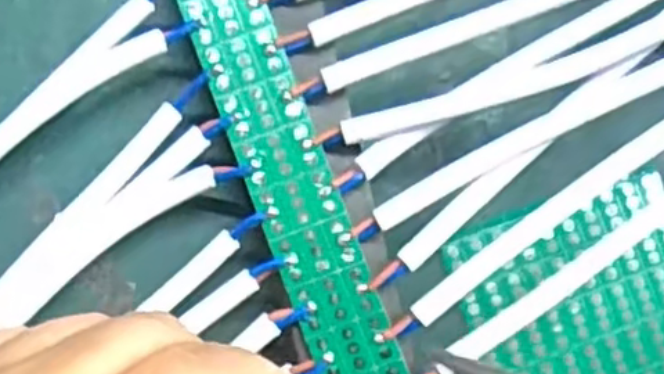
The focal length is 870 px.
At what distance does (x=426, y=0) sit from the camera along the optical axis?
0.23m

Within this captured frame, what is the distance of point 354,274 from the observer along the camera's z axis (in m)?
0.21

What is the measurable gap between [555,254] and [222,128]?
0.09 metres

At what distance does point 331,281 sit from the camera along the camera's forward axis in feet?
0.70

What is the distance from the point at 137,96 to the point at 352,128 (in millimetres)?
60

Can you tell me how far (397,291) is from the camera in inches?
8.68

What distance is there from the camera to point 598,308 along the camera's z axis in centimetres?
24.6

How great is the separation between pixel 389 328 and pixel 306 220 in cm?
3.3

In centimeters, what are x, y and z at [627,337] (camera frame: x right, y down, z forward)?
(8.2, 4.2, 24.6)

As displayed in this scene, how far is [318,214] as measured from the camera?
216mm

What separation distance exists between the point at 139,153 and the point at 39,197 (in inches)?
1.16

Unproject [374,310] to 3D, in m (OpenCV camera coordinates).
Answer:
(0.010, 0.031, 0.214)

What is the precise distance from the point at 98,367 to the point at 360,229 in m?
0.08

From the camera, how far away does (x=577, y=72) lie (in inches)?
8.84

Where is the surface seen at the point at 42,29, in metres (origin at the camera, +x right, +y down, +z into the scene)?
(-0.077, -0.041, 0.231)

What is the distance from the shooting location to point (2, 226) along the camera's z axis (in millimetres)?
220

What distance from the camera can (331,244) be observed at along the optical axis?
0.706 ft
